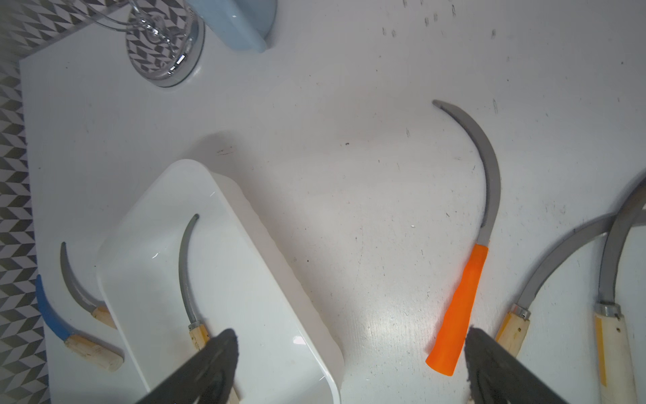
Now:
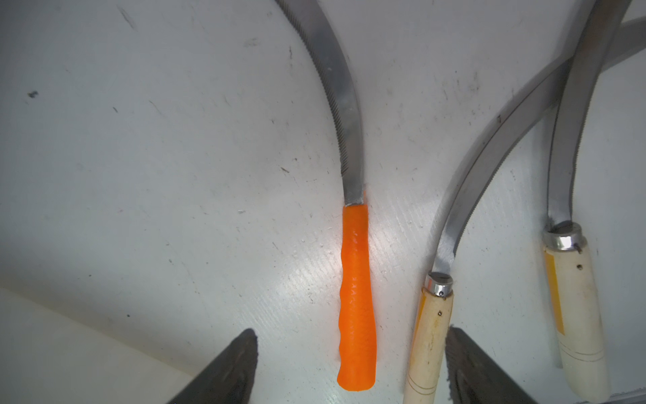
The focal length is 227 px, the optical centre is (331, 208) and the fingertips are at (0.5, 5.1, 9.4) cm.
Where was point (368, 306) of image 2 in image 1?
[468, 311]
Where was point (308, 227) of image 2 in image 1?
[446, 248]
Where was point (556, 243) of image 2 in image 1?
[603, 310]
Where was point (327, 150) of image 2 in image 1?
[474, 213]
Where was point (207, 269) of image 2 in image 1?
[374, 250]
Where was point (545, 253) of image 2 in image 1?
[595, 318]
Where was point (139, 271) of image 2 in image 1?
[333, 237]
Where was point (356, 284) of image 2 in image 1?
[466, 294]
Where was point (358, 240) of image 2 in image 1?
[476, 267]
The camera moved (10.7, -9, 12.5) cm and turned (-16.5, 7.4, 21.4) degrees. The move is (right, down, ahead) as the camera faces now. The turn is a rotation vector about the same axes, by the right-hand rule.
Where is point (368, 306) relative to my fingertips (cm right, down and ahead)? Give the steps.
Match in image 1: (468, 311)
Lens distortion: small
Corrected for the turn = (468, 311) rotated by (16.5, -7.4, -21.4) degrees = (438, 193)
Parallax in y = 193 − 306 = -113 px
Pixels from centre = 193 − 208 = -15 px
Depth = (focal length × move down − pixels from centre × move ahead) / parallax = (227 × (-9) − (-15) × 12.5) / (-113) = (-2043 − (-187.5)) / (-113) = -1855.5 / (-113) = 16.4 cm
Right of the camera ≈ 2.7 cm
Down from the camera ≈ 6.6 cm
Offset = (right, down, depth) − fingertips = (2.7, 6.6, 16.4) − (0.5, 5.1, 9.4) = (2.2, 1.5, 7.0) cm
Between the fingers? no
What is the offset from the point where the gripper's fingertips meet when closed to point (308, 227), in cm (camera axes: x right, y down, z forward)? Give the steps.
Match in image 1: (446, 248)
Lens distortion: small
Corrected for the turn = (446, 248) rotated by (16.5, -7.4, -21.4) degrees = (408, 145)
Parallax in x = 408 − 308 = 100 px
Pixels from centre = 408 − 331 = 77 px
Depth = (focal length × move right − pixels from centre × move ahead) / parallax = (227 × 10.7 − 77 × 12.5) / 100 = (2428.9 − 962.5) / 100 = 1466.4 / 100 = 14.7 cm
Right of the camera = (x − centre x) × depth / focal length = (308 − 331) × 14.7 / 227 = -1.5 cm
Down from the camera = (y − centre y) × depth / focal length = (227 − 208) × 14.7 / 227 = 1.2 cm
Offset = (right, down, depth) − fingertips = (-1.5, 1.2, 14.7) − (0.5, 5.1, 9.4) = (-2.0, -3.9, 5.3) cm
Between the fingers? no
